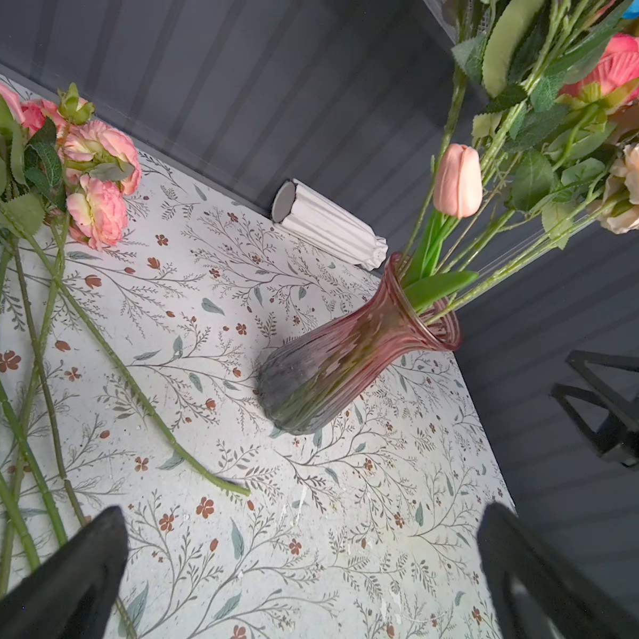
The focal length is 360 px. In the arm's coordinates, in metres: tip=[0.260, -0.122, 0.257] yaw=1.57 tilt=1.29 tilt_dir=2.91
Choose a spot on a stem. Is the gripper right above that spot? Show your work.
Stem: pixel (6, 256)
Spot straight below the gripper: (72, 617)
Error right in the image ~ -0.144 m
Error up in the image ~ 0.223 m
Image right, in the arm's axes = (cos(yaw), sin(yaw)) = (cos(1.57), sin(1.57)) = (0.001, 1.000)
Image up, in the arm's axes = (-sin(yaw), cos(yaw)) = (-1.000, 0.001)
Move = error right * image right + error up * image up = -0.144 * (0.001, 1.000) + 0.223 * (-1.000, 0.001) = (-0.223, -0.144) m
Goal = tip + move = (0.260, -0.122) + (-0.223, -0.144) = (0.037, -0.266) m
Length of the move = sqrt((-0.223)**2 + (-0.144)**2) = 0.265 m
Lined up (within 0.02 m)? 0.265 >= 0.02, so no
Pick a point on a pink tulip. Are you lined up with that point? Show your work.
Pink tulip: pixel (457, 187)
Spot straight below the gripper: (72, 617)
Error right in the image ~ 0.099 m
Error up in the image ~ 0.203 m
Image right, in the arm's axes = (cos(yaw), sin(yaw)) = (cos(1.57), sin(1.57)) = (0.001, 1.000)
Image up, in the arm's axes = (-sin(yaw), cos(yaw)) = (-1.000, 0.001)
Move = error right * image right + error up * image up = 0.099 * (0.001, 1.000) + 0.203 * (-1.000, 0.001) = (-0.203, 0.099) m
Goal = tip + move = (0.260, -0.122) + (-0.203, 0.099) = (0.057, -0.023) m
Length of the move = sqrt((-0.203)**2 + 0.099**2) = 0.226 m
Lined up (within 0.02 m)? 0.226 >= 0.02, so no
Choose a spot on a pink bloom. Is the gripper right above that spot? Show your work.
Pink bloom: pixel (95, 203)
Spot straight below the gripper: (72, 617)
Error right in the image ~ -0.107 m (measured parallel to the ground, though from here the point appears right of the landing spot)
Error up in the image ~ 0.294 m
Image right, in the arm's axes = (cos(yaw), sin(yaw)) = (cos(1.57), sin(1.57)) = (0.001, 1.000)
Image up, in the arm's axes = (-sin(yaw), cos(yaw)) = (-1.000, 0.001)
Move = error right * image right + error up * image up = -0.107 * (0.001, 1.000) + 0.294 * (-1.000, 0.001) = (-0.294, -0.107) m
Goal = tip + move = (0.260, -0.122) + (-0.294, -0.107) = (-0.034, -0.229) m
Length of the move = sqrt((-0.294)**2 + (-0.107)**2) = 0.313 m
Lined up (within 0.02 m)? 0.313 >= 0.02, so no
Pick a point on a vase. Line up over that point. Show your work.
Vase: pixel (314, 376)
Spot straight below the gripper: (72, 617)
Error right in the image ~ 0.138 m
Error up in the image ~ 0.183 m
Image right, in the arm's axes = (cos(yaw), sin(yaw)) = (cos(1.57), sin(1.57)) = (0.001, 1.000)
Image up, in the arm's axes = (-sin(yaw), cos(yaw)) = (-1.000, 0.001)
Move = error right * image right + error up * image up = 0.138 * (0.001, 1.000) + 0.183 * (-1.000, 0.001) = (-0.183, 0.138) m
Goal = tip + move = (0.260, -0.122) + (-0.183, 0.138) = (0.077, 0.016) m
Length of the move = sqrt((-0.183)**2 + 0.138**2) = 0.229 m
Lined up already (within 0.02 m)? 0.229 >= 0.02, so no
